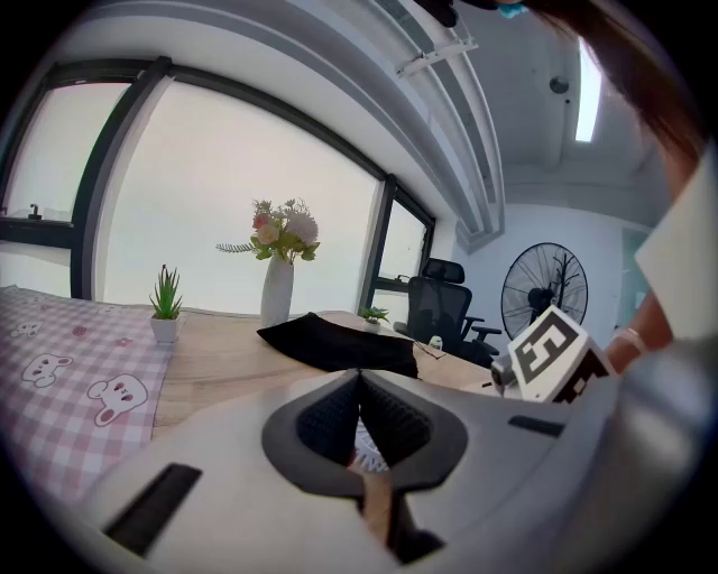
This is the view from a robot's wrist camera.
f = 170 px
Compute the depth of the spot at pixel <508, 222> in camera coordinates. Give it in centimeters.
202.4 centimeters
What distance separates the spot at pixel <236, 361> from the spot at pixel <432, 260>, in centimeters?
142.2 centimeters
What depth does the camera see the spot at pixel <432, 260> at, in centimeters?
134.5 centimeters
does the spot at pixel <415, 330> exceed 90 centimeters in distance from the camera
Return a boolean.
true
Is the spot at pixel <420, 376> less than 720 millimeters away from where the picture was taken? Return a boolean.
true
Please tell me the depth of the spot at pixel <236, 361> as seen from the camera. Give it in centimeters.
24.5 centimeters
